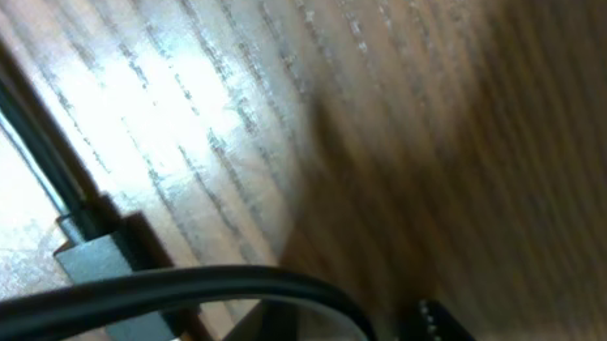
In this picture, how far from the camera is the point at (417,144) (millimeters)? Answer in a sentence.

Seen from the camera, the point at (417,144) lies at a depth of 80 mm.

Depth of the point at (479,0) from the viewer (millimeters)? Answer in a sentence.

The z-distance from the camera to the point at (479,0) is 70 mm.

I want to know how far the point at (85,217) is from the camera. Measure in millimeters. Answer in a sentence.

The camera sees the point at (85,217) at a depth of 87 mm.

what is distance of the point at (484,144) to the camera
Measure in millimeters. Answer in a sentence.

Measured from the camera, the point at (484,144) is 78 mm away.

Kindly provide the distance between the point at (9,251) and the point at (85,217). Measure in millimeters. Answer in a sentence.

A string stretched from the point at (9,251) to the point at (85,217) would measure 23 mm.

